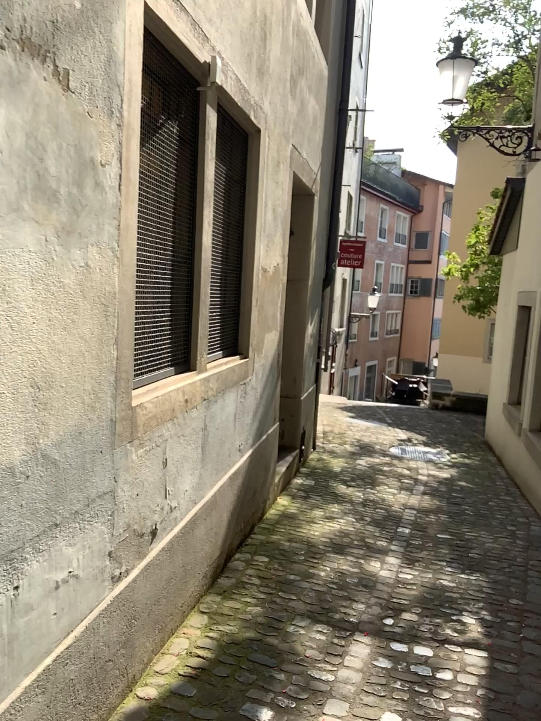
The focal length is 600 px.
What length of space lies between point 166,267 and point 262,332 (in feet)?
5.17

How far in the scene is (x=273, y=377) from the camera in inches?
181

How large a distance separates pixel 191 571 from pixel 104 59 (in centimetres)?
214

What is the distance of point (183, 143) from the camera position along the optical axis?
245cm

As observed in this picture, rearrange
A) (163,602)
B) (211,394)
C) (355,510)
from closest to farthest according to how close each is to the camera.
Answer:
(163,602) < (211,394) < (355,510)

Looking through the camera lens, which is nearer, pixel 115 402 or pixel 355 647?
pixel 115 402

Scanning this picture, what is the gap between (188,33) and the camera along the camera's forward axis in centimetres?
224

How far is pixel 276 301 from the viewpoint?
14.2 ft

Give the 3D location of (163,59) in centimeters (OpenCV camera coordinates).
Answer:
(-39, -109, 219)

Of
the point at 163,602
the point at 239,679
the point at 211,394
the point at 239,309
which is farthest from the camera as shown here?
the point at 239,309

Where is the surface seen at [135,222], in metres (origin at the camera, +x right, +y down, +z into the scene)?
(-0.45, -0.45, 1.98)

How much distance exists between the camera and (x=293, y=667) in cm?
238

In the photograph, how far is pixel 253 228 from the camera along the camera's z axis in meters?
3.49

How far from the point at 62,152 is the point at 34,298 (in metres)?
0.37

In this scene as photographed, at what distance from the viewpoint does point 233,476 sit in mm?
3393

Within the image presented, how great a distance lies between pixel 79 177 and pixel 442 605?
8.66 feet

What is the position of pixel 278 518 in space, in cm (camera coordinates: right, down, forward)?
(5, 113, 423)

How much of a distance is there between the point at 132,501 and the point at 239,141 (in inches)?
83.0

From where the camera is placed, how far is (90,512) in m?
1.78

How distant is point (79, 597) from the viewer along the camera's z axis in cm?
176

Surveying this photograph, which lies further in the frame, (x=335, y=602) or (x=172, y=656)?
(x=335, y=602)

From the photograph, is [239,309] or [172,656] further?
[239,309]

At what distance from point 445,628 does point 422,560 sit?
2.79 ft
